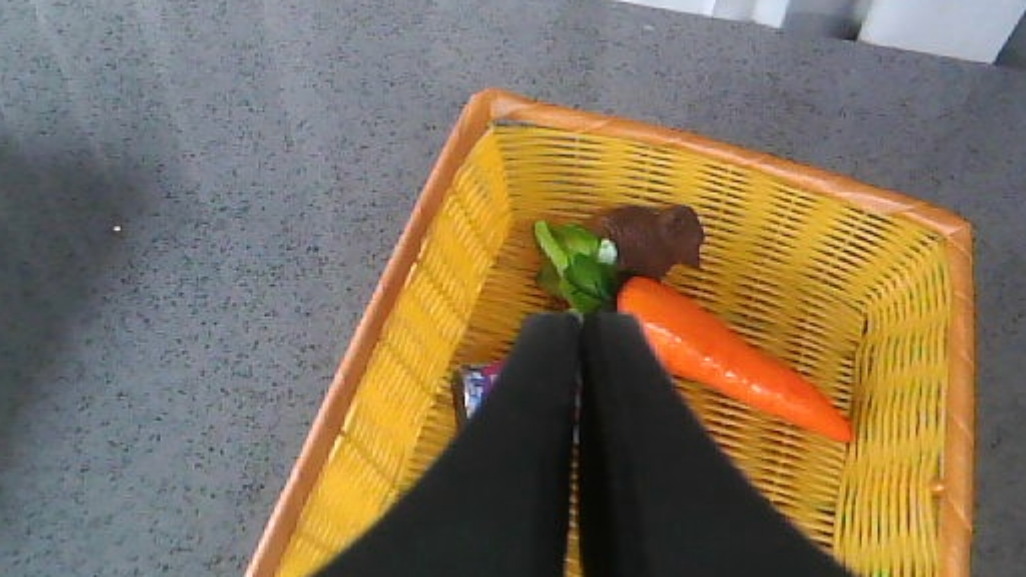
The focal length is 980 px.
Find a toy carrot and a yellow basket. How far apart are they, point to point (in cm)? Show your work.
Toy carrot: at (694, 343), depth ~ 49.9 cm
Yellow basket: at (840, 273), depth ~ 55.7 cm
Offset in the image plane ~ 9.3 cm
Depth offset = 55.7 - 49.9 = 5.8 cm
Straight-line distance = sqrt(offset in the image plane**2 + depth offset**2) = sqrt(9.3**2 + 5.8**2) = 11.0 cm
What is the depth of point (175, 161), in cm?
59.2
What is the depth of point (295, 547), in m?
0.407
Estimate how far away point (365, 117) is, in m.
0.622
